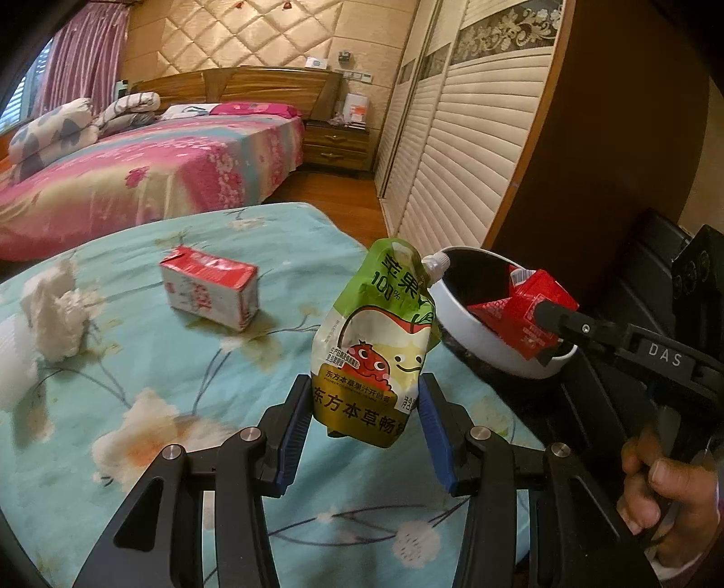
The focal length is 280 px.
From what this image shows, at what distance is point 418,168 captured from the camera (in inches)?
42.04

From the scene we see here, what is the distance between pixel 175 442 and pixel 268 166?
4.019ft

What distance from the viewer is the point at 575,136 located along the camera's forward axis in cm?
32.2

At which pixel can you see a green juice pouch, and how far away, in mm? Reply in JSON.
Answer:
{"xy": [380, 344], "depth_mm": 117}

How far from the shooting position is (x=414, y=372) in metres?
0.11

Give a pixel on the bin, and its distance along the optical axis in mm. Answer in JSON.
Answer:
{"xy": [471, 335], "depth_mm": 230}

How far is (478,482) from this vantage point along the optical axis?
60 mm

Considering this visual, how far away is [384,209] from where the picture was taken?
5.224 ft

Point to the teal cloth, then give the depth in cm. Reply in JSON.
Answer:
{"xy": [136, 362], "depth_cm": 17.0}

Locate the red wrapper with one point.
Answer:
[525,317]

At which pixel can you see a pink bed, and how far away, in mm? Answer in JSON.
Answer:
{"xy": [136, 177], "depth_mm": 432}

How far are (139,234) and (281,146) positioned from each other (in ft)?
4.07

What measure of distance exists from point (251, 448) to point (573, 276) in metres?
0.67

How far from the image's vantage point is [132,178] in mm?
430

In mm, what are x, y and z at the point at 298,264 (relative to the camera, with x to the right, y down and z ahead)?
(-65, -48, 285)

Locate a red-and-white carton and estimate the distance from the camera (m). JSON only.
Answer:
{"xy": [211, 287], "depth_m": 0.187}

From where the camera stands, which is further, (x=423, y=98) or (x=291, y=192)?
(x=291, y=192)

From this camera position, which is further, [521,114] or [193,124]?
[193,124]

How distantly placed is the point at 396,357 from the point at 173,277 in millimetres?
179

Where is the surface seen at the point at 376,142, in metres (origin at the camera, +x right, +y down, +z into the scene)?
(0.098, -1.314, 1.969)

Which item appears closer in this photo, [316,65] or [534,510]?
[534,510]

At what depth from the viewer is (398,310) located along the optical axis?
0.409 feet

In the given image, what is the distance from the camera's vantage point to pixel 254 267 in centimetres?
19.9
